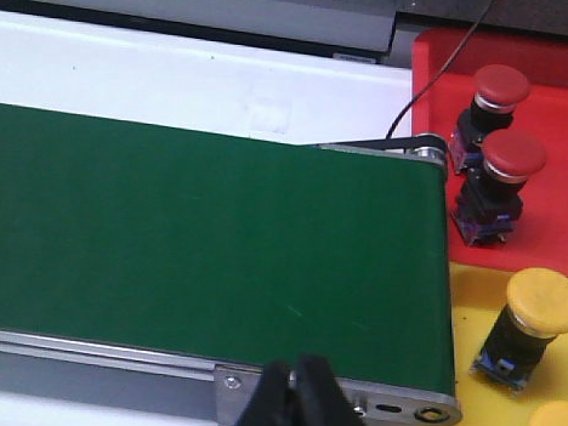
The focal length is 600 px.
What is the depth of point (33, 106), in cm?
47.6
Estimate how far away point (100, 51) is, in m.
0.523
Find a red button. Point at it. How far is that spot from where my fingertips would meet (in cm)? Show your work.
Where the fingertips would meet: at (305, 407), depth: about 11.7 cm
Red button: at (503, 84), depth: about 40.1 cm
Ahead = object depth - fingertip depth = 40.1 - 11.7 = 28.4 cm
Right of the fingertips: about 13.9 cm
Down from the fingertips: about -13.8 cm
Distance = sqrt(ahead^2 + right^2 + down^2) = sqrt(28.4^2 + 13.9^2 + (-13.8)^2) = 34.5 cm
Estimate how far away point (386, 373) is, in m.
0.273
